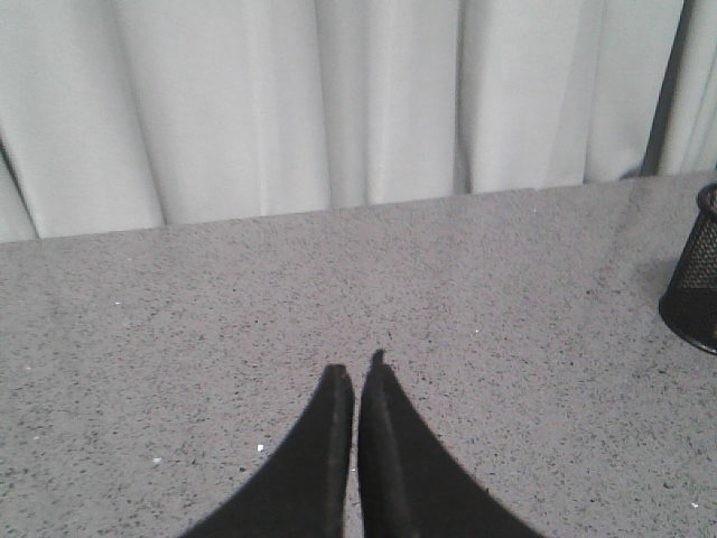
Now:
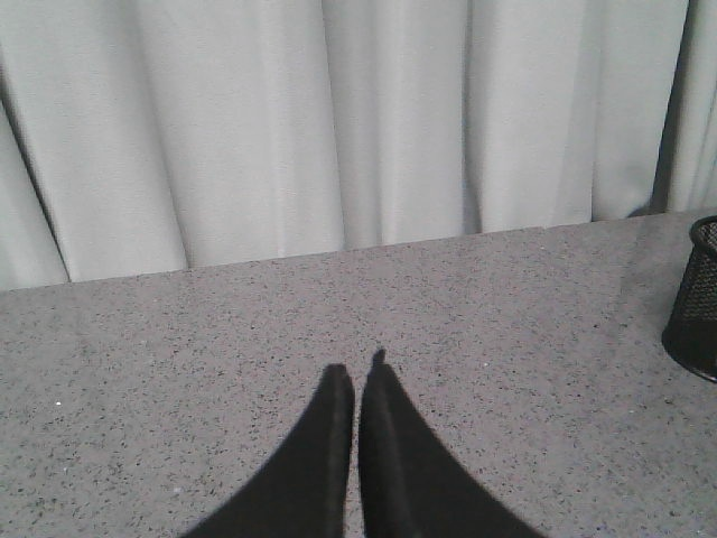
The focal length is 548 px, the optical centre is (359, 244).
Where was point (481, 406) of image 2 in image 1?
[472, 374]
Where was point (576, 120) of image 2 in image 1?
[575, 77]
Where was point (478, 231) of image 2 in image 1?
[469, 191]
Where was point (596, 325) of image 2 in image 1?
[589, 291]
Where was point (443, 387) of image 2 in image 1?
[433, 353]
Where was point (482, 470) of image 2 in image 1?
[474, 440]
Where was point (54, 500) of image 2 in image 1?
[25, 471]
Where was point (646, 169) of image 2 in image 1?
[641, 131]
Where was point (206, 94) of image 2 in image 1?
[183, 36]
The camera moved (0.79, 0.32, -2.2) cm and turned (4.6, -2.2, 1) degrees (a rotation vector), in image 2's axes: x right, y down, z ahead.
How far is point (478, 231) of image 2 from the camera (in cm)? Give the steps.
In image 1: (469, 191)
Lens distortion: small
Corrected for the turn = (469, 191) rotated by (-4.6, 2.2, -1) degrees = (490, 233)
Parallax in x = 490 − 478 = 12 px
Pixels from centre = 490 − 359 = 131 px
Depth = (focal length × move right − pixels from centre × move ahead) ÷ parallax = (548 × 0.79 − 131 × (-2.2)) ÷ 12 = (432.92 − (-288.2)) ÷ 12 = 721.12 ÷ 12 = 60.1 cm
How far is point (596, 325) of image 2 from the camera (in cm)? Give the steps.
In image 1: (589, 291)
Lens distortion: small
Corrected for the turn = (589, 291) rotated by (-4.6, 2.2, -1) degrees = (618, 333)
Parallax in x = 618 − 596 = 22 px
Pixels from centre = 618 − 359 = 259 px
Depth = (focal length × move right − pixels from centre × move ahead) ÷ parallax = (548 × 0.79 − 259 × (-2.2)) ÷ 22 = (432.92 − (-569.8)) ÷ 22 = 1002.72 ÷ 22 = 45.6 cm
